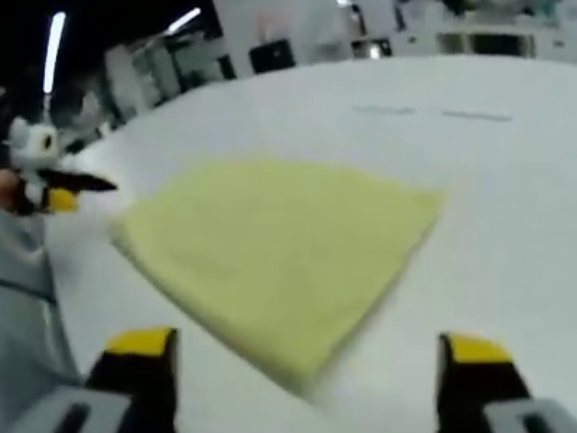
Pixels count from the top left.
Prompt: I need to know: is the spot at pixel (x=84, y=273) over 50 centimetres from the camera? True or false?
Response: False

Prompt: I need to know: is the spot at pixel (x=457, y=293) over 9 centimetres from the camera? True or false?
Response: True

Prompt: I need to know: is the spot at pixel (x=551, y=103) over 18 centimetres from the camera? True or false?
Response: True

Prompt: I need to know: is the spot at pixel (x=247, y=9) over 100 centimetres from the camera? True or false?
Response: True

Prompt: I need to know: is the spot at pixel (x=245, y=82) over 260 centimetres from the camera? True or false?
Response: False

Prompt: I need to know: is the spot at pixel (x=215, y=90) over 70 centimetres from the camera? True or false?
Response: True

